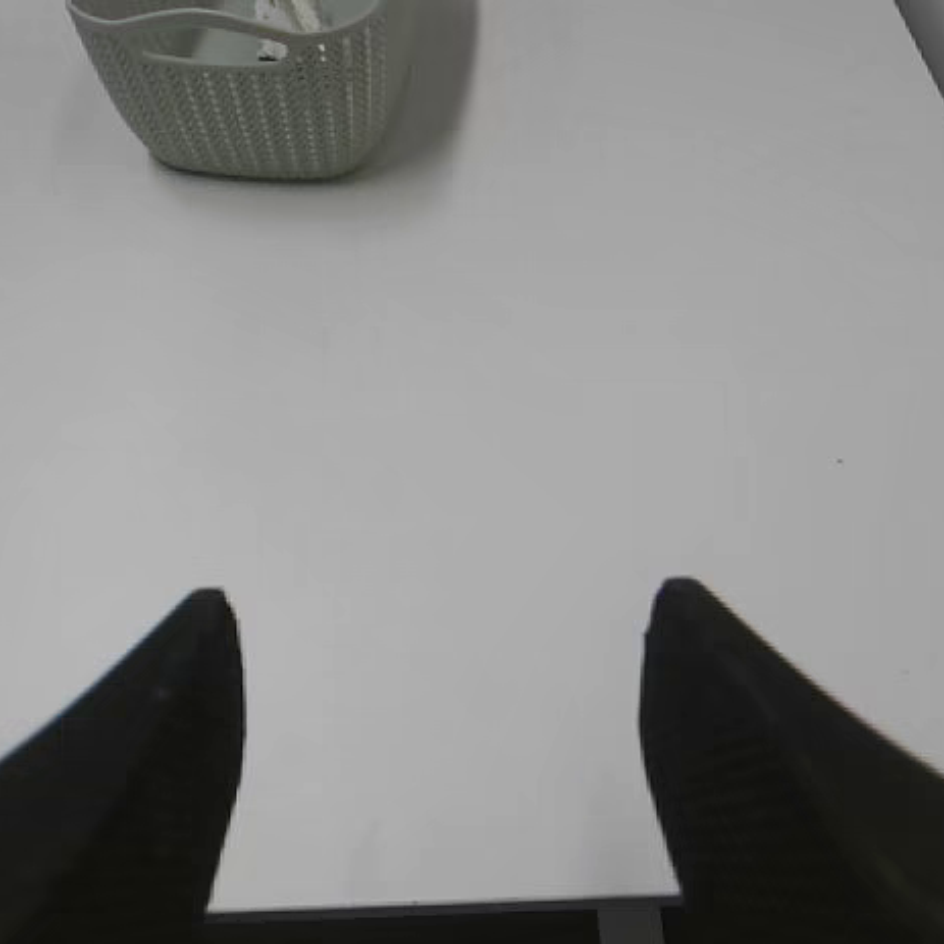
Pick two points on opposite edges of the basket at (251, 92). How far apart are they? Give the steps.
Physical span ≈ 13.6 cm
Edges: (107, 90), (402, 90)
Apparent span = 402 − 107 = 295 px
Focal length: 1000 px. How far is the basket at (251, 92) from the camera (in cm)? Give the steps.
Distance from the camera = focal length × physical span ÷ apparent span = 1000 × 13.6 ÷ 295 = 46.1 cm
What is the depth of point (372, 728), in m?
0.338
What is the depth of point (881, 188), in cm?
48.5
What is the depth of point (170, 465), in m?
0.401
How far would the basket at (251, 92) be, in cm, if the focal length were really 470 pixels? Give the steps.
Distance from the camera = focal length × physical span ÷ apparent span = 470 × 13.6 ÷ 295 = 21.7 cm
